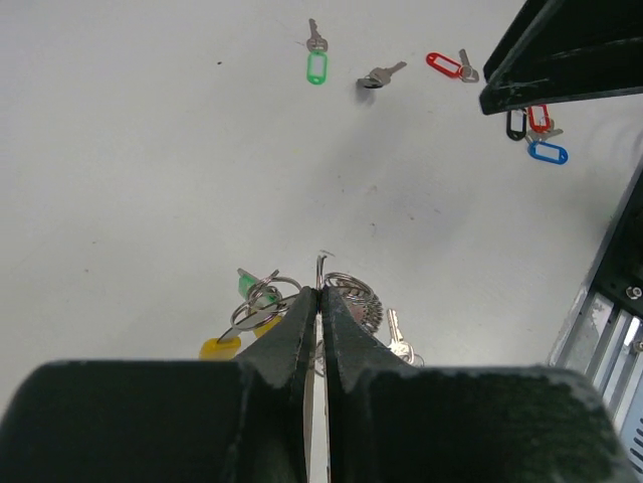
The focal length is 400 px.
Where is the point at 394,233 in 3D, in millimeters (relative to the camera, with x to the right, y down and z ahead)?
(74, -12, 403)

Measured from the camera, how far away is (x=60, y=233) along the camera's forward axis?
36.2 centimetres

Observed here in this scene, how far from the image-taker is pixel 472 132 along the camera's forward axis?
0.458 metres

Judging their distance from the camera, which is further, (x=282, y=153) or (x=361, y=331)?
(x=282, y=153)

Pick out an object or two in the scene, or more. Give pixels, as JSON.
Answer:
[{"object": "keyring", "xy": [358, 295]}]

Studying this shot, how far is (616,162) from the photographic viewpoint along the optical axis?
470 mm

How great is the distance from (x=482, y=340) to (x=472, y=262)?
7.9cm

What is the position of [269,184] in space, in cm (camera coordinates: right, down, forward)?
(-5.3, -6.2, 40.4)

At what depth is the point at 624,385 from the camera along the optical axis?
382 mm

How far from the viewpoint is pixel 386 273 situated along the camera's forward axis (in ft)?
1.272

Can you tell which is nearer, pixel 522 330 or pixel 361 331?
pixel 361 331

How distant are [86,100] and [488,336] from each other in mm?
477

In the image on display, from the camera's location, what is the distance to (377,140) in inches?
17.26

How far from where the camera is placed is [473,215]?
1.382 feet

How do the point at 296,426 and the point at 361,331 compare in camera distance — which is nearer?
the point at 296,426

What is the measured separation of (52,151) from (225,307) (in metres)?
0.236

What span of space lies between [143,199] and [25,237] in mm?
107

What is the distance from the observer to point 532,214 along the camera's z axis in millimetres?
431
